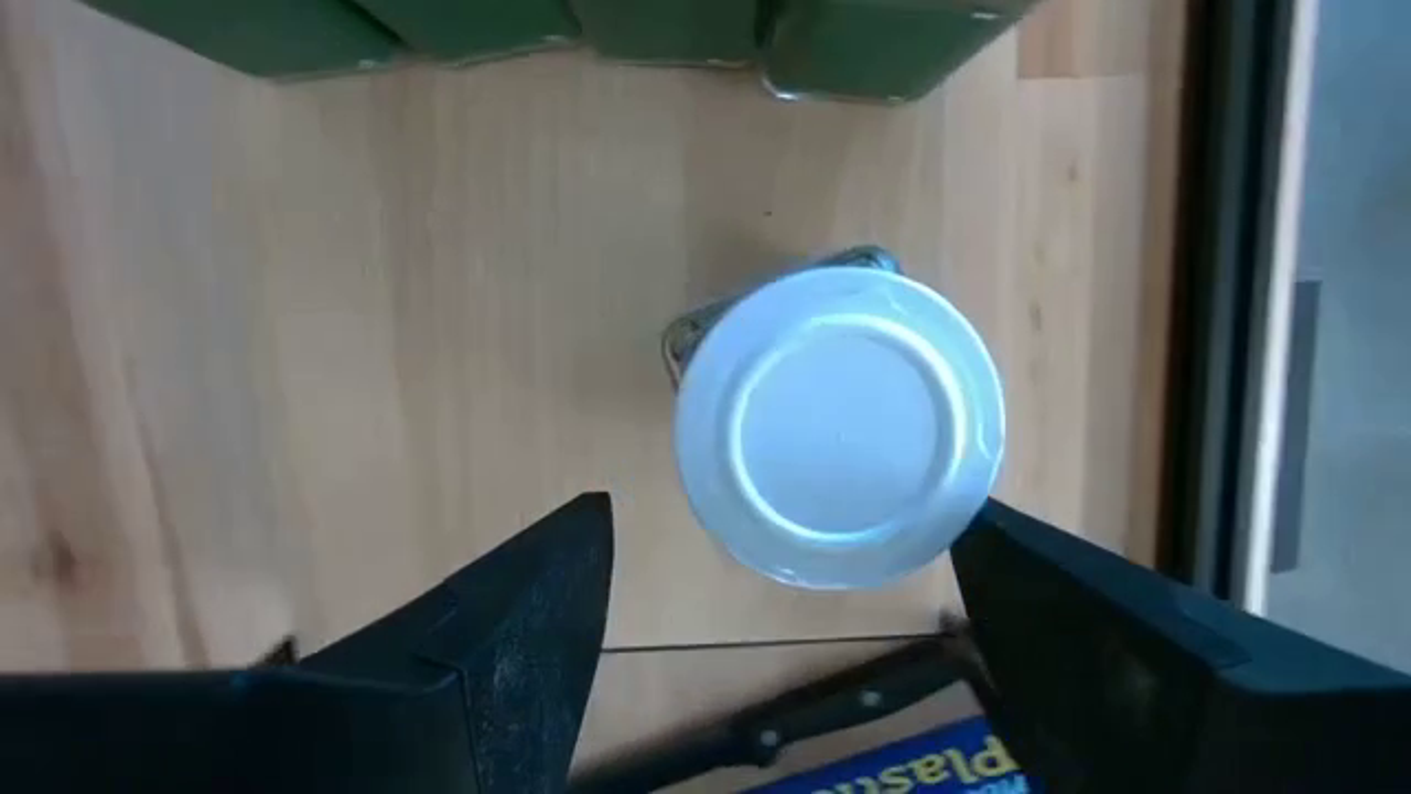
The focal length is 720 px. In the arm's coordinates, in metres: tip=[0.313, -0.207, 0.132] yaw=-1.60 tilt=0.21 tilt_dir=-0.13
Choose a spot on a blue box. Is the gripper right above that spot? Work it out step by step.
Blue box: at (953, 759)
Spot straight below the gripper: (788, 519)
Offset right in the picture ≈ 0.077 m
Offset up in the picture ≈ -0.131 m
Picture right, in the arm's axes = (cos(yaw), sin(yaw)) = (cos(-1.60), sin(-1.60)) = (-0.029, -1.000)
Picture up, in the arm's axes = (-sin(yaw), cos(yaw)) = (1.000, -0.029)
Move = offset right * picture right + offset up * picture up = 0.077 * (-0.029, -1.000) + (-0.131) * (1.000, -0.029) = (-0.133, -0.073) m
Goal = tip + move = (0.313, -0.207) + (-0.133, -0.073) = (0.180, -0.280) m
Length of the move = sqrt((-0.133)^2 + (-0.073)^2) = 0.152 m
Lined up (within 0.02 m)? 0.152 >= 0.02, so no
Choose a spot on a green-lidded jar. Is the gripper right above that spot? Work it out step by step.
Green-lidded jar: at (272, 36)
Spot straight below the gripper: (788, 519)
Offset right in the picture ≈ -0.108 m
Offset up in the picture ≈ 0.089 m
Picture right, in the arm's axes = (cos(yaw), sin(yaw)) = (cos(-1.60), sin(-1.60)) = (-0.029, -1.000)
Picture up, in the arm's axes = (-sin(yaw), cos(yaw)) = (1.000, -0.029)
Move = offset right * picture right + offset up * picture up = -0.108 * (-0.029, -1.000) + 0.089 * (1.000, -0.029) = (0.092, 0.105) m
Goal = tip + move = (0.313, -0.207) + (0.092, 0.105) = (0.405, -0.102) m
Length of the move = sqrt(0.092^2 + 0.105^2) = 0.140 m
Lined up (within 0.02 m)? 0.140 >= 0.02, so no
